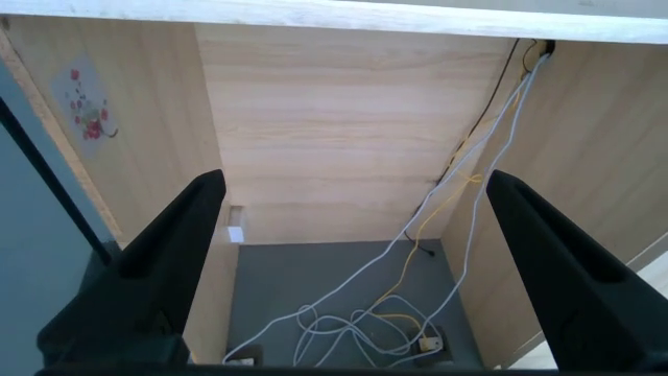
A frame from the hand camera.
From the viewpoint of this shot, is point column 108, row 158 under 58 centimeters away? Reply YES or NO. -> YES
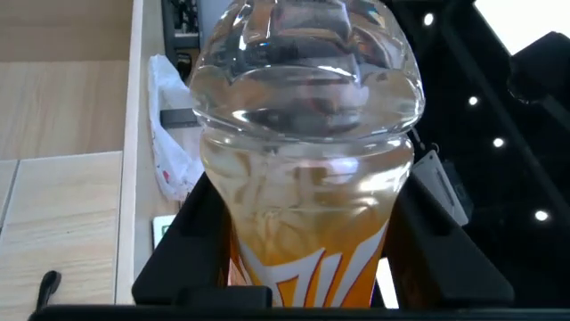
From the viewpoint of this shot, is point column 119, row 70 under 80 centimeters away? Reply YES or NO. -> NO
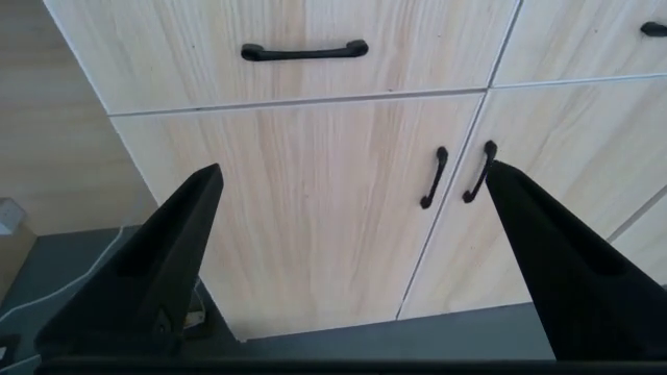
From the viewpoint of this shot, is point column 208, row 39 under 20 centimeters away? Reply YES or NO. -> NO
